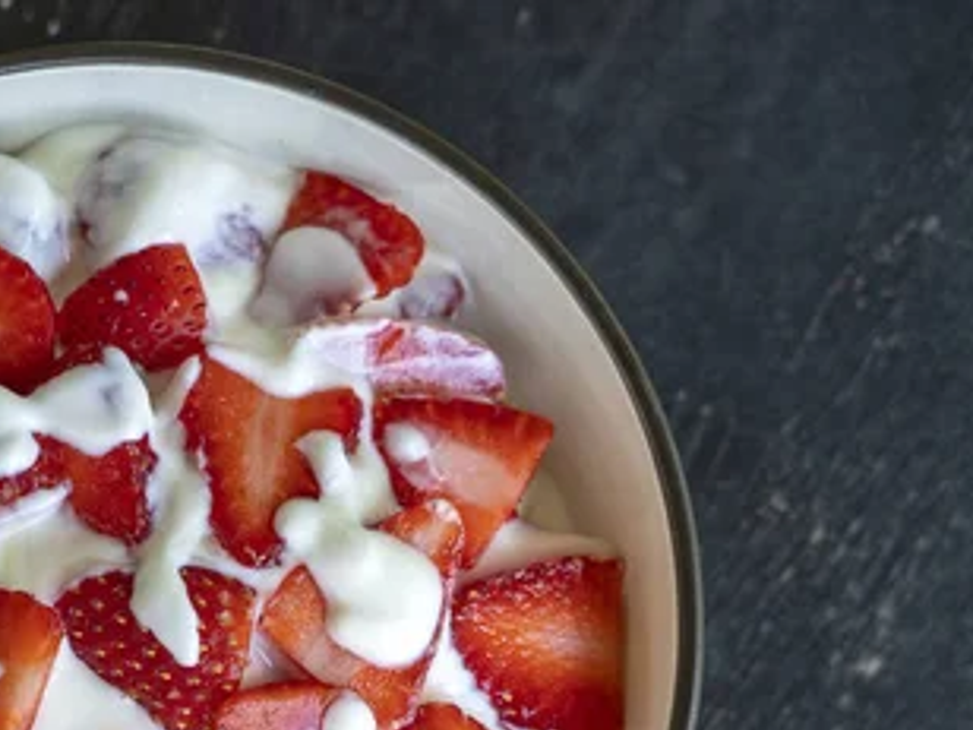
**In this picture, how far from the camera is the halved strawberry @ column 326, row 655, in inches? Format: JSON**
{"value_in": 15.9}

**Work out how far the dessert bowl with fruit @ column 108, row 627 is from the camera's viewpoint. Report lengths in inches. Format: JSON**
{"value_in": 15.8}

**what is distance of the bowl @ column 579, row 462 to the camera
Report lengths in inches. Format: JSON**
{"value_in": 16.7}

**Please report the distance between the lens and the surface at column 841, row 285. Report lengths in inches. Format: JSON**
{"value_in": 18.1}

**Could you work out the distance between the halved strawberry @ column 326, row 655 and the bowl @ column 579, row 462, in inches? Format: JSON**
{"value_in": 2.0}

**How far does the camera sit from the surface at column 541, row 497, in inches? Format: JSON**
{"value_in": 16.8}

